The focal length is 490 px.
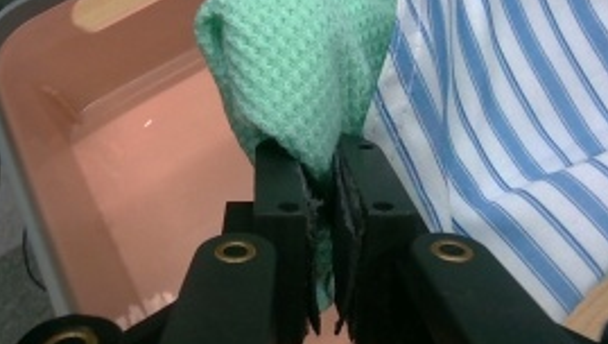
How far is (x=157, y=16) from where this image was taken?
0.312 m

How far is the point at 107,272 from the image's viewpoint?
24.2 cm

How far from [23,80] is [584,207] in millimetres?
285

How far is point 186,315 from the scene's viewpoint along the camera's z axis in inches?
2.32

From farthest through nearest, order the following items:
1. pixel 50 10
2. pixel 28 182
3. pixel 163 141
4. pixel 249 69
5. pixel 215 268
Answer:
pixel 163 141 > pixel 50 10 > pixel 28 182 > pixel 249 69 > pixel 215 268

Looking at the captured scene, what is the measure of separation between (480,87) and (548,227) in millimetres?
34

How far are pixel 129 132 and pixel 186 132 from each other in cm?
3.8

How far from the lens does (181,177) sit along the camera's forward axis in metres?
0.299

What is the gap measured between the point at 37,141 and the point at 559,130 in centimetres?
24.6

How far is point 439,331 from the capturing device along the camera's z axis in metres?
0.061

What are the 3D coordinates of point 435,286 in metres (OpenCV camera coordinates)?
(0.017, 0.015, 0.063)

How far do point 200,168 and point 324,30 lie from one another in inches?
8.49

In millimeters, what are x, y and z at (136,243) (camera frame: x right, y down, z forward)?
(-98, 42, 281)

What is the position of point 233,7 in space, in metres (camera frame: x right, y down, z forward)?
(-0.014, -0.033, 0.098)

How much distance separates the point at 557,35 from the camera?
4.86 inches

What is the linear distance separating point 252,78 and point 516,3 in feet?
0.247

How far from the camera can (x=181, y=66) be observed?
1.110 ft

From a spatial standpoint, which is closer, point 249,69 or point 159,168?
point 249,69

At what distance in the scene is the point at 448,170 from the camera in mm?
108

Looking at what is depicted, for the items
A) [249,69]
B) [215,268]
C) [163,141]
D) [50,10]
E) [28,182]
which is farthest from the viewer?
[163,141]

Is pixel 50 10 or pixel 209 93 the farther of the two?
pixel 209 93

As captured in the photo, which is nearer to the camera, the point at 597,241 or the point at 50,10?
the point at 597,241

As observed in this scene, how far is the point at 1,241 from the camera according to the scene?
3.335 ft
